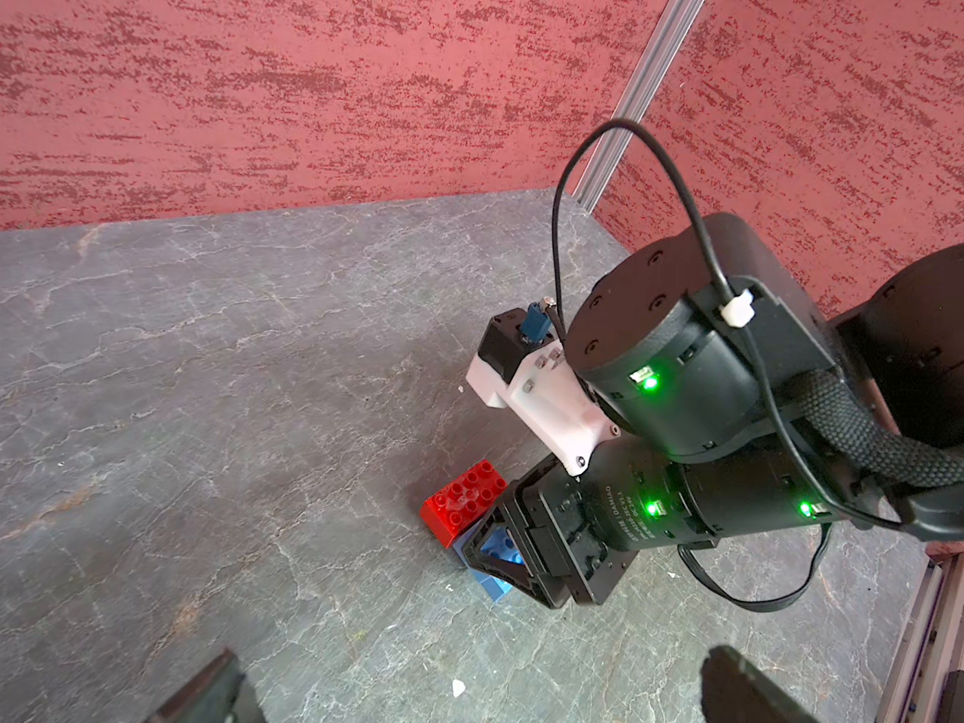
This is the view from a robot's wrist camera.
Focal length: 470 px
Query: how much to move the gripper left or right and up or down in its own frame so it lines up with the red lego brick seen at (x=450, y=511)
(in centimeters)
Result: Left: 1.8 centimeters and down: 11.9 centimeters.
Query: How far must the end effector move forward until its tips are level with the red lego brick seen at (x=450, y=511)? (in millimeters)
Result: Approx. 199 millimeters.
